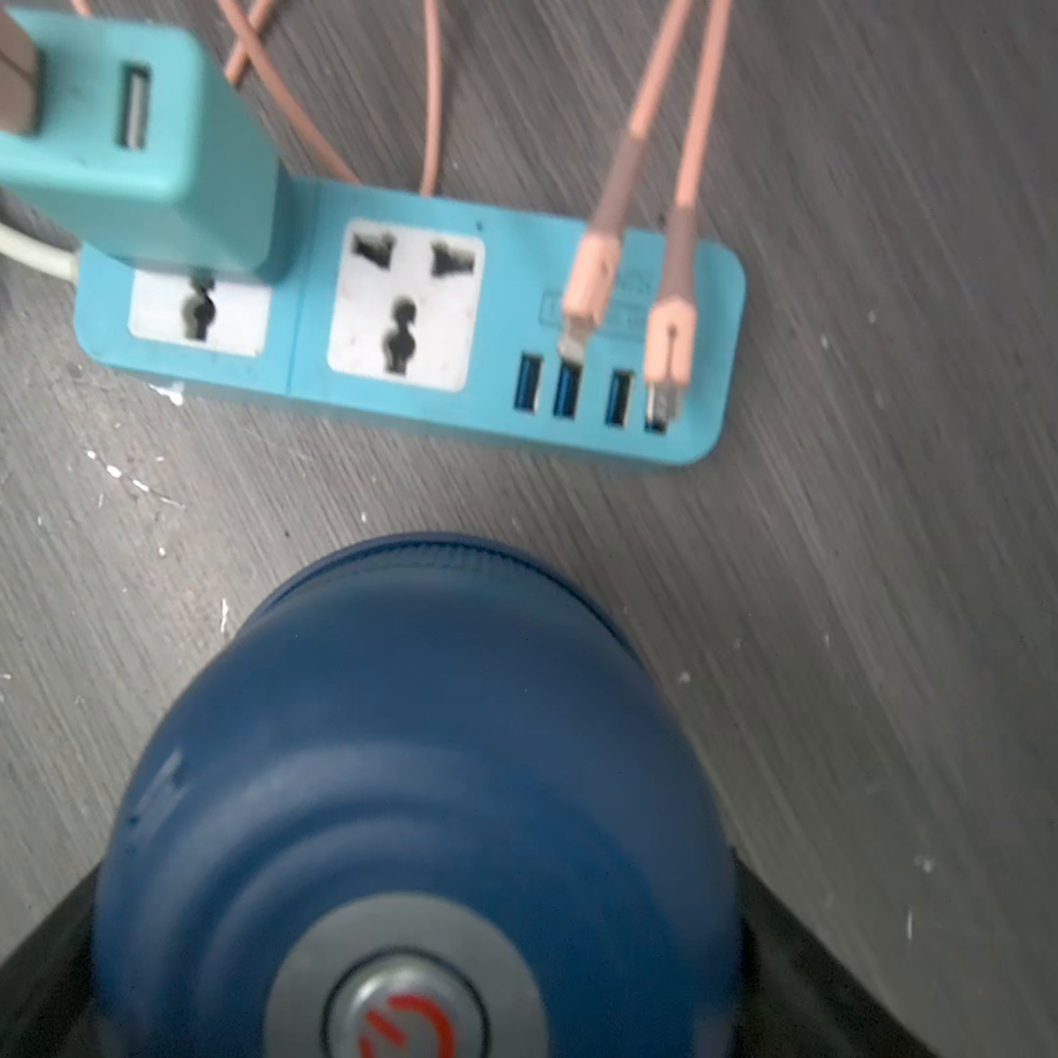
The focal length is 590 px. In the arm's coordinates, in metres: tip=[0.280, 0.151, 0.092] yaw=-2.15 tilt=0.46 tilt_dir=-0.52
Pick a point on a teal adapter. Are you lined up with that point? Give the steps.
Teal adapter: pixel (130, 137)
Where the gripper would land: (455, 871)
Error right in the image ~ -0.054 m
Error up in the image ~ 0.110 m
Image right, in the arm's axes = (cos(yaw), sin(yaw)) = (cos(-2.15), sin(-2.15)) = (-0.547, -0.837)
Image up, in the arm's axes = (-sin(yaw), cos(yaw)) = (0.837, -0.547)
Move = error right * image right + error up * image up = -0.054 * (-0.547, -0.837) + 0.110 * (0.837, -0.547) = (0.122, -0.015) m
Target = tip + move = (0.280, 0.151) + (0.122, -0.015) = (0.402, 0.136) m
Distance to move = sqrt(0.122**2 + (-0.015)**2) = 0.123 m
Lined up (within 0.02 m)? 0.123 >= 0.02, so no
